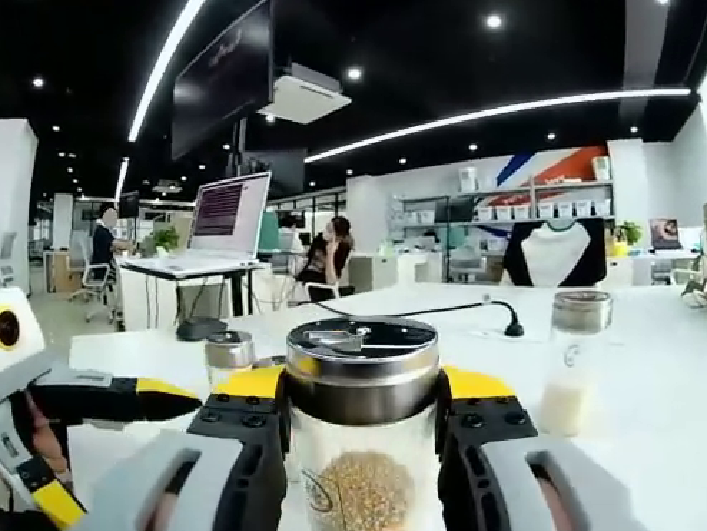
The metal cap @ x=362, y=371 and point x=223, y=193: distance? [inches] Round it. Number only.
35

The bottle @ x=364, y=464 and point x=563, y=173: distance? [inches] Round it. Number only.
210

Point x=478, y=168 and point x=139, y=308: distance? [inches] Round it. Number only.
211

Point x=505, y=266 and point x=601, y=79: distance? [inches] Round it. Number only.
139

